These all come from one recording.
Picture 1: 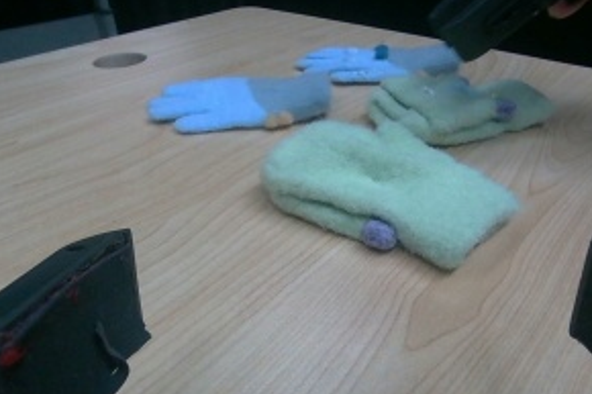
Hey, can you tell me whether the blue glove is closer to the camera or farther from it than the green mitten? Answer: Farther.
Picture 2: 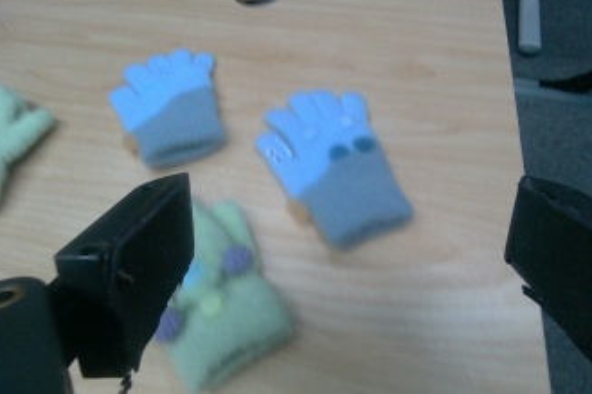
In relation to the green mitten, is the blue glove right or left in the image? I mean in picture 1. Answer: Left.
